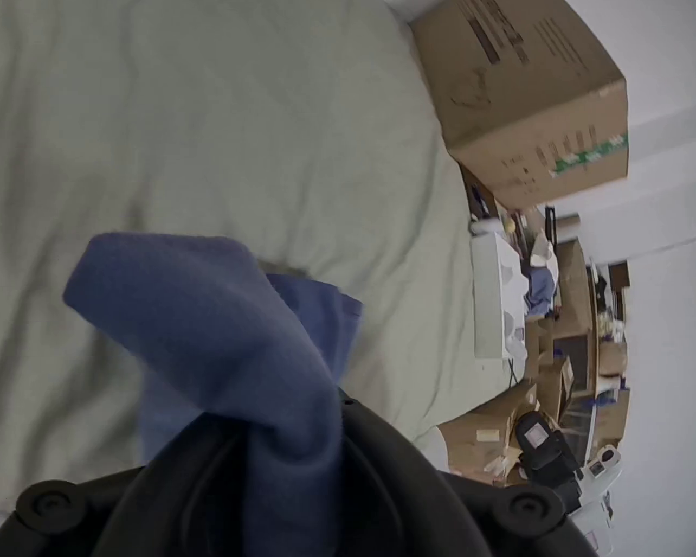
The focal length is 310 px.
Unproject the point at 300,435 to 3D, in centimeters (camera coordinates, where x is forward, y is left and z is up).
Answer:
(7.2, 1.1, -4.0)

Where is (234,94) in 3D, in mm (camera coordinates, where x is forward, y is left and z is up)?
(292, 123, 210)

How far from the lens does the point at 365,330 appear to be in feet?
1.266

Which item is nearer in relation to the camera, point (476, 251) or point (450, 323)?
point (450, 323)

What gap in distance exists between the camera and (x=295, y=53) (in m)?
0.378

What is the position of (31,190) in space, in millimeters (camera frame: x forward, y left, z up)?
(142, 240, 64)

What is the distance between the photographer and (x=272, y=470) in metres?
0.069

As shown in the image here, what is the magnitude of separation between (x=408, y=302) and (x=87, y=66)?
0.504 m

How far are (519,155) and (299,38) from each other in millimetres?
624

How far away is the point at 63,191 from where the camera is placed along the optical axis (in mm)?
163

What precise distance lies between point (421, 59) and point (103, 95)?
3.011 ft

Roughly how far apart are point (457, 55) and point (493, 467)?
1475 mm

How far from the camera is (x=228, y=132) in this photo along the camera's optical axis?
0.924ft

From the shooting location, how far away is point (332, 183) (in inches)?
15.08

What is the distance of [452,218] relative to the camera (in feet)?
2.091

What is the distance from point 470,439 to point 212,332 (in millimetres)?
1401

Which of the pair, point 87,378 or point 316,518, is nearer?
point 316,518

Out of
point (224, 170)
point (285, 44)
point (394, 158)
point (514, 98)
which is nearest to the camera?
point (224, 170)

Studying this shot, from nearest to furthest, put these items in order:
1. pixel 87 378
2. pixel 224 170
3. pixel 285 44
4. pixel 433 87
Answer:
pixel 87 378 < pixel 224 170 < pixel 285 44 < pixel 433 87

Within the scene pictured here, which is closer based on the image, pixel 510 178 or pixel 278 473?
pixel 278 473

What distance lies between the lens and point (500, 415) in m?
1.125

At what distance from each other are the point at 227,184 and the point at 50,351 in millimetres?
220

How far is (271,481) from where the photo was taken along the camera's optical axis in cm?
6.8
